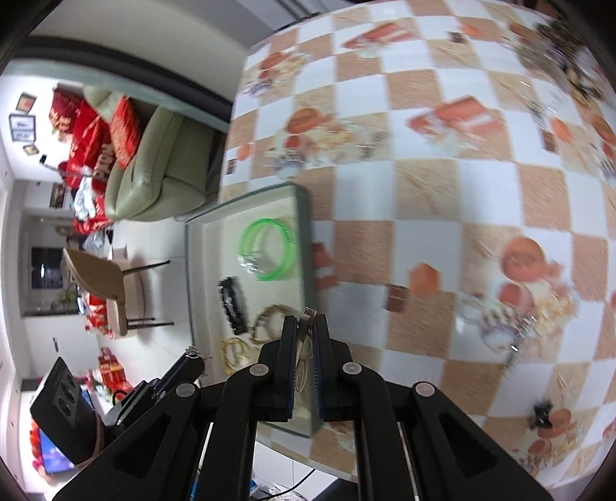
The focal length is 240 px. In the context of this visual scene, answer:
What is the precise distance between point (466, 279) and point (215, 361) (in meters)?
0.364

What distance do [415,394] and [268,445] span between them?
0.343 meters

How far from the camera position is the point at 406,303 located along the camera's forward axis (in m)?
0.209

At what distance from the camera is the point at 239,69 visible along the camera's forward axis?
0.684m

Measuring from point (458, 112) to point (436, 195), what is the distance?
3.99 inches

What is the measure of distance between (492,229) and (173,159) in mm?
1035

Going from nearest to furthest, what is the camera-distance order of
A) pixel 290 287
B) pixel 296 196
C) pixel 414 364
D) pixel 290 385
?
pixel 290 385 < pixel 414 364 < pixel 296 196 < pixel 290 287

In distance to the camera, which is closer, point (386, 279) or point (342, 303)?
point (386, 279)

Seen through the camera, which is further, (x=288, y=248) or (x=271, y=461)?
(x=271, y=461)

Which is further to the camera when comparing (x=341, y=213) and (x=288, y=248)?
(x=288, y=248)

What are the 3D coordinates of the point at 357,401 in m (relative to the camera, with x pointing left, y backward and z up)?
(-0.016, -0.064, -0.048)

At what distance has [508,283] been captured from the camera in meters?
0.158

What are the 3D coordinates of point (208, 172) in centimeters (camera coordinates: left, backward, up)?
(58.4, -127.6, 46.5)

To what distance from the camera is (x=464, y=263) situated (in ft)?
0.599

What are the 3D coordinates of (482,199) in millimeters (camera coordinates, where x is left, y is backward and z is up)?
(-161, -175, 49)

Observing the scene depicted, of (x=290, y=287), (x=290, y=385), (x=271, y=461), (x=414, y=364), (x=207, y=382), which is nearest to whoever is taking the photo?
(x=290, y=385)

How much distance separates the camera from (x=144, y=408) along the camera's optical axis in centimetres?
14.8

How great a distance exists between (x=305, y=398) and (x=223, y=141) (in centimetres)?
136.0

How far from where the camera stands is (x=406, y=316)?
20.8cm

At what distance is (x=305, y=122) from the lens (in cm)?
28.1

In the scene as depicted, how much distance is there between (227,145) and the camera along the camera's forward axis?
0.356 m

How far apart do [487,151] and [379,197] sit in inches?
5.02

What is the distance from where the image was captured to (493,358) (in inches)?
6.16
